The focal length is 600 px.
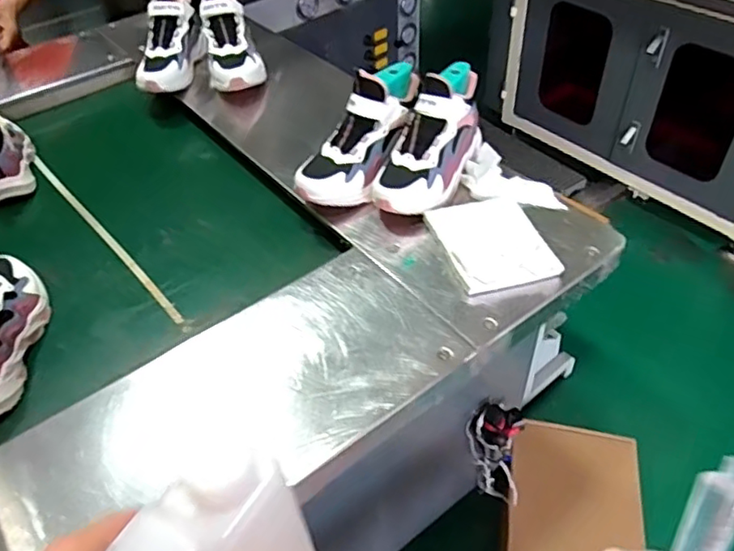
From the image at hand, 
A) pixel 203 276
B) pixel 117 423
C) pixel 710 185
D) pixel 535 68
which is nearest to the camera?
pixel 117 423

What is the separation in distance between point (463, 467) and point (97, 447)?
0.768 meters

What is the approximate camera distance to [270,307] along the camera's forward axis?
753mm

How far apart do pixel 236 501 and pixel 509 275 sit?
0.475 m

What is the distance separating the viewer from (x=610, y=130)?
1906 millimetres

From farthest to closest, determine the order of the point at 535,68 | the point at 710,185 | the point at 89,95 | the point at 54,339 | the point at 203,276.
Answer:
the point at 535,68 > the point at 710,185 > the point at 89,95 > the point at 203,276 > the point at 54,339

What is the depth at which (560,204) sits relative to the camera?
863 millimetres

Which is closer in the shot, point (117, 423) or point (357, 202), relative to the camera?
point (117, 423)

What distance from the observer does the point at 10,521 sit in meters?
0.585

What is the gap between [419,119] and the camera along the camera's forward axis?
2.783 ft

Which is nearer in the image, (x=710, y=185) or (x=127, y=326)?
(x=127, y=326)

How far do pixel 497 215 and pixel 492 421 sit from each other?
1.334 feet

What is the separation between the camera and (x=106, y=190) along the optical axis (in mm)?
1196

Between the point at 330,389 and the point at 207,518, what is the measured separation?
12.01 inches

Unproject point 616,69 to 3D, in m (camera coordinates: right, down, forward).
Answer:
(0.746, -0.616, 1.802)

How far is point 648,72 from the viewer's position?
1.740 metres

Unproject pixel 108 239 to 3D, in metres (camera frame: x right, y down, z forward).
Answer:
(-0.390, -0.054, 0.909)

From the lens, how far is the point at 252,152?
1.947 metres

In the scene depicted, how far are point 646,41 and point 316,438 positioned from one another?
1585 mm

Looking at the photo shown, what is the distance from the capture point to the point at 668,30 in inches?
64.53

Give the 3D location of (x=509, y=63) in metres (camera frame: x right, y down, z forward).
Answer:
(0.497, -0.741, 2.112)

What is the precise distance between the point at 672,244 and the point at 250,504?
180.3 centimetres

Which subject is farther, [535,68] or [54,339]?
[535,68]
